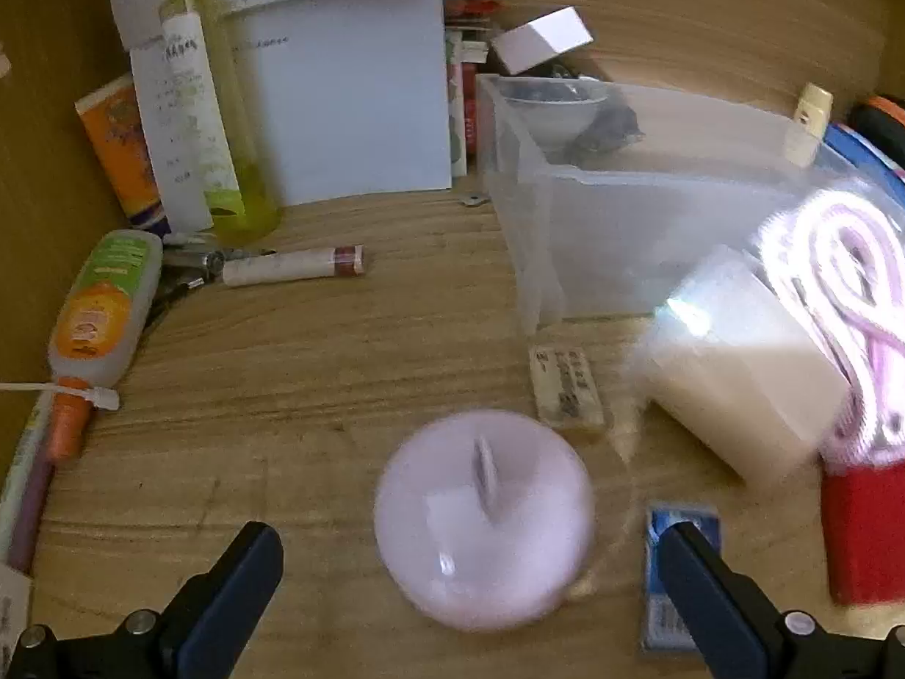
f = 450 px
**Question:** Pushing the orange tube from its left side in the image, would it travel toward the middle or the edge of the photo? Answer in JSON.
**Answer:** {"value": "the middle"}

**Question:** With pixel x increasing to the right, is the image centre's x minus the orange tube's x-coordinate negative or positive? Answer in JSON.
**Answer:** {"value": "positive"}

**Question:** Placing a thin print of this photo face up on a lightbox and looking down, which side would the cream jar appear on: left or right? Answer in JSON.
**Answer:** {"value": "right"}

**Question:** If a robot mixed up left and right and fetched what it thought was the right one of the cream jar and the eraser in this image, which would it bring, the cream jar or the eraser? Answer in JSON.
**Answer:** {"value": "the eraser"}

